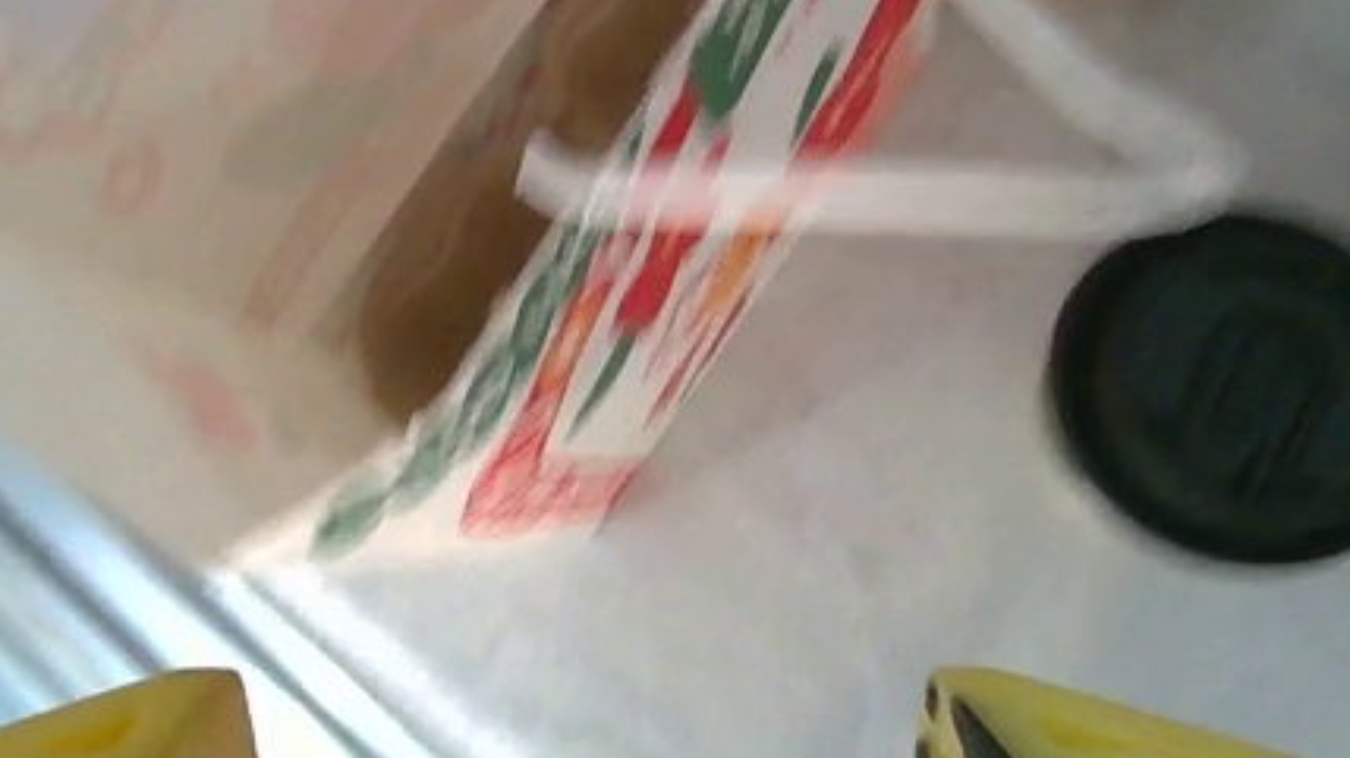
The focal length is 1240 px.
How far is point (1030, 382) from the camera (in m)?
0.411
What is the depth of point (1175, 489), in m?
0.285
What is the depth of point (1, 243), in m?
0.257
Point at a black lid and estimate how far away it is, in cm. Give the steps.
Pixel: (1247, 394)
Opposite edges: (1199, 227), (1294, 560)
Apparent span = sqrt((1294 - 1199)**2 + (560 - 227)**2) = 346 px
Actual span ~ 8.0 cm
Distance = focal length * actual span / apparent span = 1240 * 8.0 / 346 = 28.7 cm
